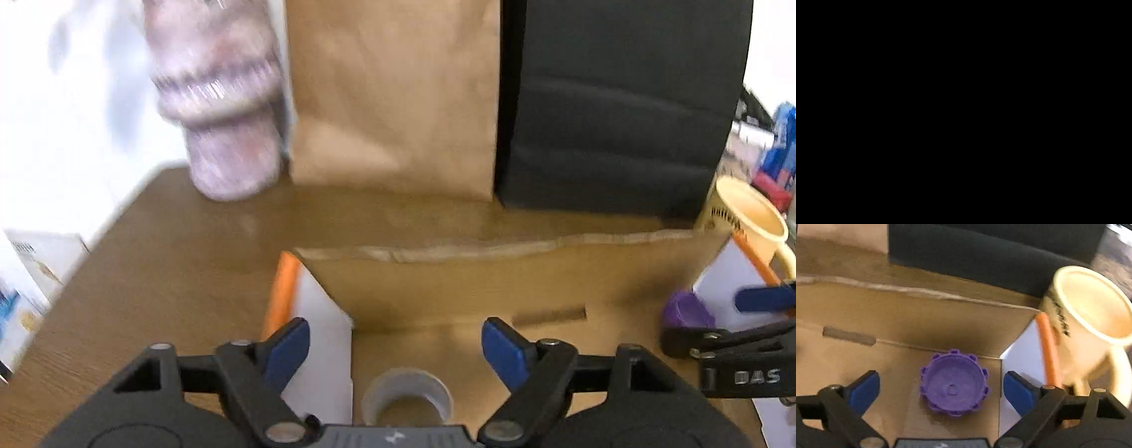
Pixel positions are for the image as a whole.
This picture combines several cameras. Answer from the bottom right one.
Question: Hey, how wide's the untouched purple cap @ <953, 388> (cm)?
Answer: 5.1

